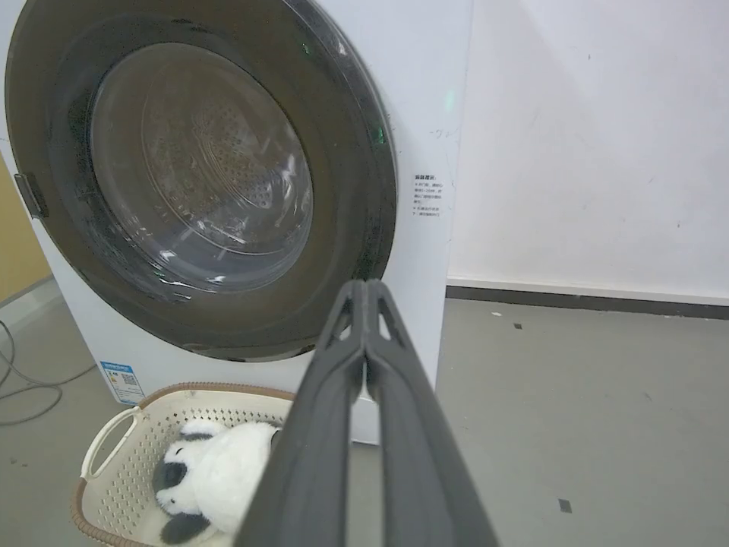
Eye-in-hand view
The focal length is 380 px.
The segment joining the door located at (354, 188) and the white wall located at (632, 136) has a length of 734 mm.
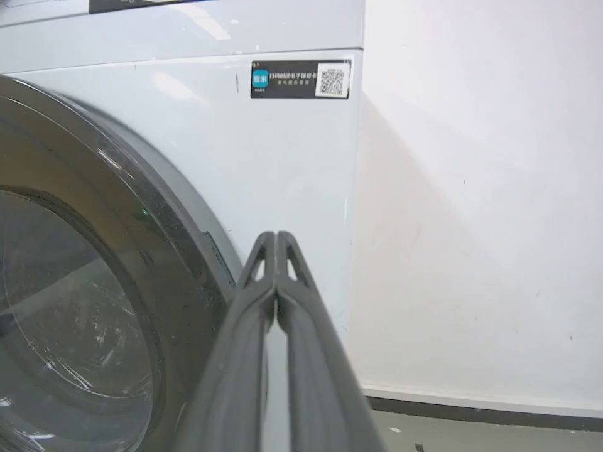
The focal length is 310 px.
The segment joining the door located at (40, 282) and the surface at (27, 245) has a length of 45 mm.
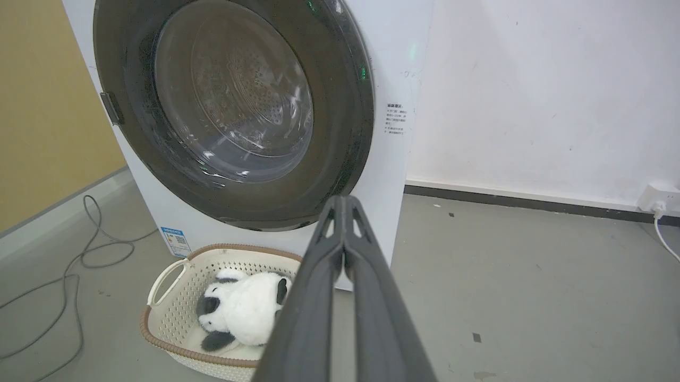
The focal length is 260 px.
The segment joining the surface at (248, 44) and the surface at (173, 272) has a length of 636 mm.
